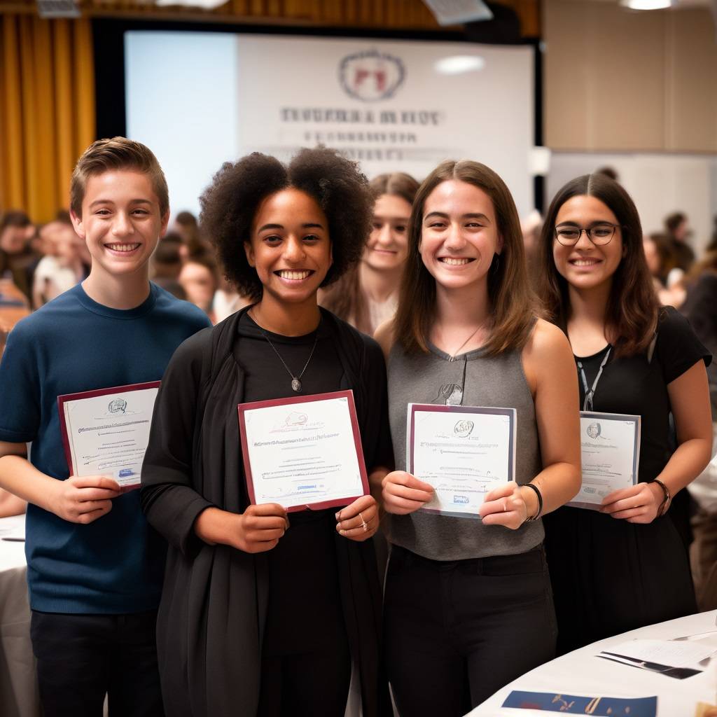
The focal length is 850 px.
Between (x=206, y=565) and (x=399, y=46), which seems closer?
(x=206, y=565)

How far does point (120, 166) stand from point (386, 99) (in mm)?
6677

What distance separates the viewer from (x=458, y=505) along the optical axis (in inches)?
69.6

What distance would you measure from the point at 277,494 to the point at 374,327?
53.8 inches

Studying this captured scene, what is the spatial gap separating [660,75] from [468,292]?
28.5 ft

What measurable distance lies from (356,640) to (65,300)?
103 centimetres

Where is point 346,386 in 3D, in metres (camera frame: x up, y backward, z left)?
(-0.06, -1.86, 0.03)

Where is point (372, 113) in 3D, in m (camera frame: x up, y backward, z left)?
(2.38, -8.27, -0.14)

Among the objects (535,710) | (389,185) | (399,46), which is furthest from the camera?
(399,46)

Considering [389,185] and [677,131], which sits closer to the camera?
[389,185]

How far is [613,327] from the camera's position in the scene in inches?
88.0

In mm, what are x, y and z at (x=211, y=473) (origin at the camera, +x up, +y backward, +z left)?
(-240, -1776, 305)

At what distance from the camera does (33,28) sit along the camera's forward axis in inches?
305

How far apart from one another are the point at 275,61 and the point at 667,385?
6654 millimetres

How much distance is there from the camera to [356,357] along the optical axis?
1924 millimetres

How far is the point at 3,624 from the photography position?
2.34 meters

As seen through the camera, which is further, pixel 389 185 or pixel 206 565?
pixel 389 185

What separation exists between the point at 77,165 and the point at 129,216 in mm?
214

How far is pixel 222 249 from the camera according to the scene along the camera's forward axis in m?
1.99

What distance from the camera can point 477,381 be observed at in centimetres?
185

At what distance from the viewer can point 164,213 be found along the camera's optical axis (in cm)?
209

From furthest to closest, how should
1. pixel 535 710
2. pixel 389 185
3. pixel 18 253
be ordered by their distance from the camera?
1. pixel 18 253
2. pixel 389 185
3. pixel 535 710

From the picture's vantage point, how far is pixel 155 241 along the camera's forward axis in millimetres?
2033
